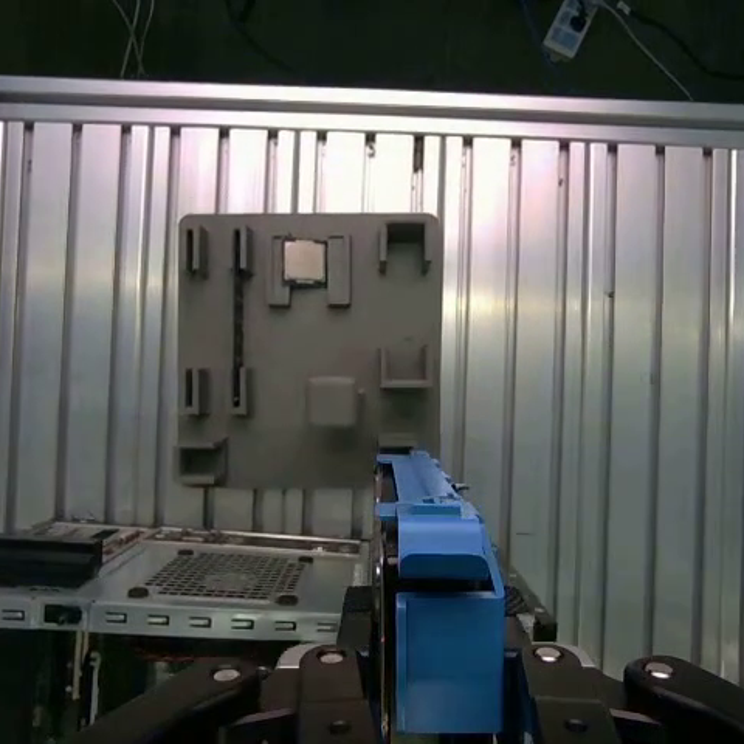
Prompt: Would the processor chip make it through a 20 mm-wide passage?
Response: no

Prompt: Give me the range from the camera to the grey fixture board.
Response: 489 mm

